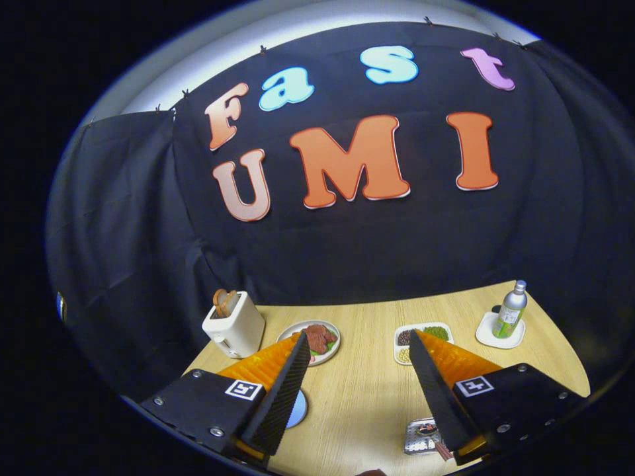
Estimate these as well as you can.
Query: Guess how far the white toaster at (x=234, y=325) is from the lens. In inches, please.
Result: 20.8 inches.
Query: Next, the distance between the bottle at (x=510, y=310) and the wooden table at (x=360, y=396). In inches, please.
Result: 15.7 inches.
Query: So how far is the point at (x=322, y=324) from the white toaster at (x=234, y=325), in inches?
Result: 10.5 inches.
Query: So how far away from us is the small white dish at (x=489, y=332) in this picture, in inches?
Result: 14.5 inches.
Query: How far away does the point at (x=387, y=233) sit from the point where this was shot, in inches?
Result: 26.8 inches.
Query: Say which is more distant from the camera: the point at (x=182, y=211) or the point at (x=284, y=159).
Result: The point at (x=182, y=211).
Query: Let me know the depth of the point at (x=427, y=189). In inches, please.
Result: 22.6 inches.
